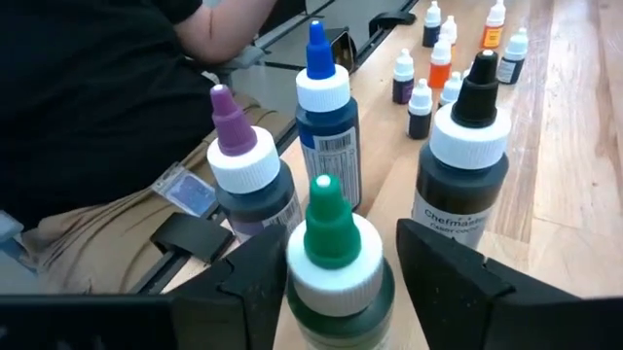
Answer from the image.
[request] If rows were numbered upward starting from the bottom edge, which of the blue-tipped or the purple-tipped bottle at (256, 193) would be in a lower-numbered row?
a) the purple-tipped bottle b) the blue-tipped
[reply] a
[request] Ranking the objects by how close they appear to the image's bottom edge, closest first, does the blue-tipped rank above the purple-tipped bottle at (256, 193)?
a) no b) yes
[reply] a
